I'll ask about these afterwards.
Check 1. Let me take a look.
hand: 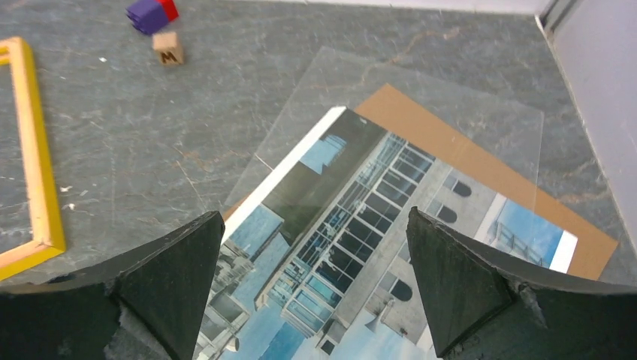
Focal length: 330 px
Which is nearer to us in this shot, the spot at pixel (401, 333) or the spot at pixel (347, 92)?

The spot at pixel (401, 333) sits closer.

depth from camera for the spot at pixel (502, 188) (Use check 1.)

353 millimetres, roughly.

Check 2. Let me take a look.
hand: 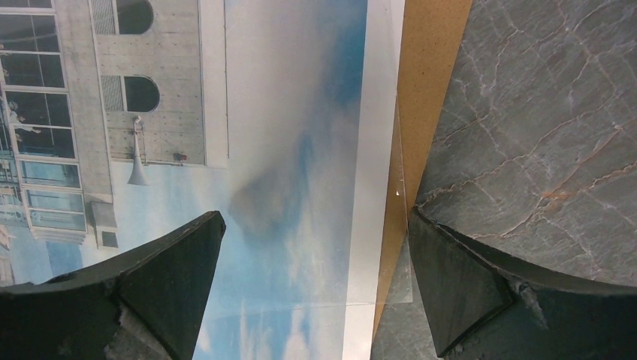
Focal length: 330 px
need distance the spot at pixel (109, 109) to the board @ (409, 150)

About 147 millimetres, straight-line.

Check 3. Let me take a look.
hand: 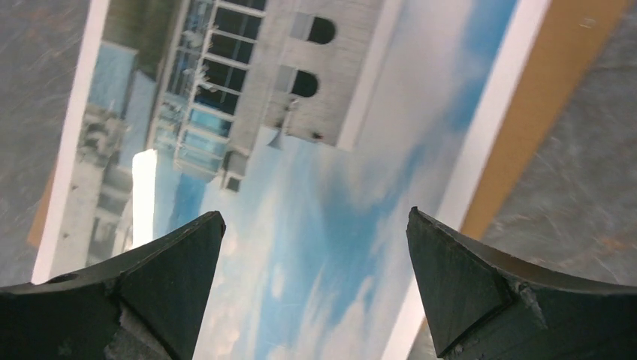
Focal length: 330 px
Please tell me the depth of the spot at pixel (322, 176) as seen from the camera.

Maybe 211 millimetres.

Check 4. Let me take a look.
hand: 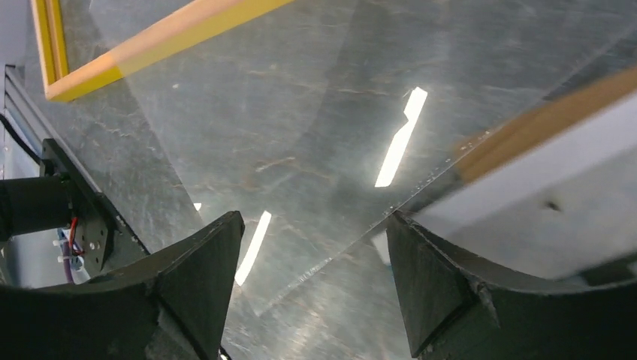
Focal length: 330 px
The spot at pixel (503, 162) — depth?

Approximately 127 millimetres.

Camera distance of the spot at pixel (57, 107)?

About 413 millimetres.

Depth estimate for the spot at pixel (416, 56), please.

About 145 millimetres.

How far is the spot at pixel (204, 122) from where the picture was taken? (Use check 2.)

That's 154 millimetres.

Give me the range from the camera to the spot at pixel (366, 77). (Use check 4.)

That's 160 millimetres.

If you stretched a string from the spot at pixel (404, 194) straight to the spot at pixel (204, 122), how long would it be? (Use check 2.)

I get 99 millimetres.

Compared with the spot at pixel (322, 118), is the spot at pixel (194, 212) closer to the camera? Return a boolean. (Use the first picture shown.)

True

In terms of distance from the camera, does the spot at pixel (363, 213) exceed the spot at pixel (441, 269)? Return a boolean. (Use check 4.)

True

